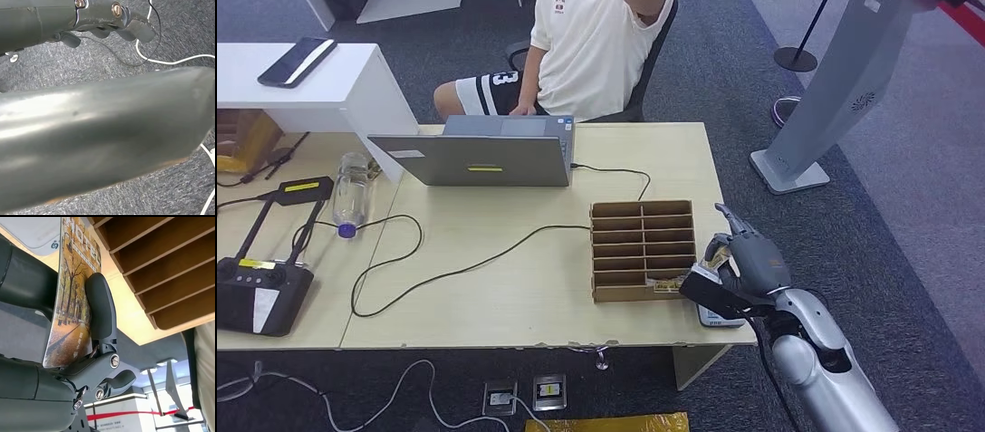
Q: the depth at the spot at (208, 285) (cm)?
A: 19.7 cm
Q: At what distance from the camera does the spot at (171, 323) appear (cm)?
A: 22.2 cm
Q: Distance, the spot at (119, 255) to the spot at (171, 323) (cm)?
A: 9.7 cm
Q: Straight-line distance, the spot at (193, 338) to the spot at (208, 285) (cm)?
A: 54.4 cm
